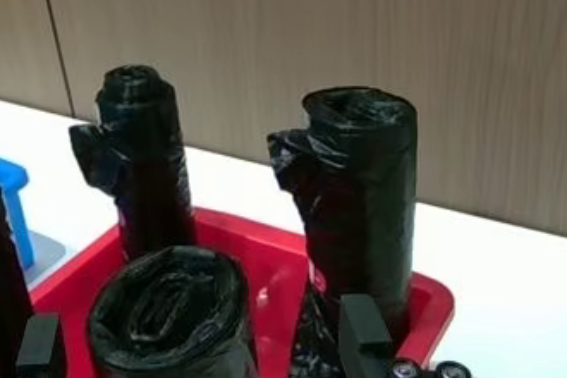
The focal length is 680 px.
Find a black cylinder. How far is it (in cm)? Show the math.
Position in the image: (172, 337)
Edge pixels: (96, 371), (253, 348)
Apparent size = √((253 − 96)² + (371 − 348)²) = 159 px
True size ≈ 4.0 cm
Distance = focal length × true size ÷ apparent size = 680 × 4.0 ÷ 159 = 17.1 cm
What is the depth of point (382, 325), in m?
0.149
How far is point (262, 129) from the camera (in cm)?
55.3
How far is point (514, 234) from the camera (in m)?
0.441
